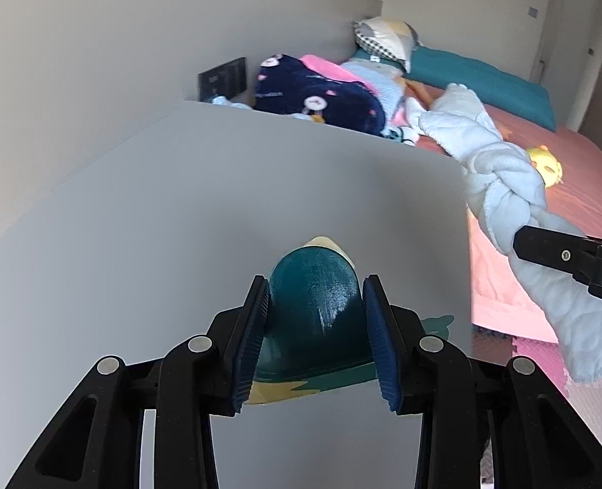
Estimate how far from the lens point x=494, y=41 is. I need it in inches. 78.1 inches or so.
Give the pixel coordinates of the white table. x=115, y=222
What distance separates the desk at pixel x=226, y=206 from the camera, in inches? Maybe 12.1 inches.
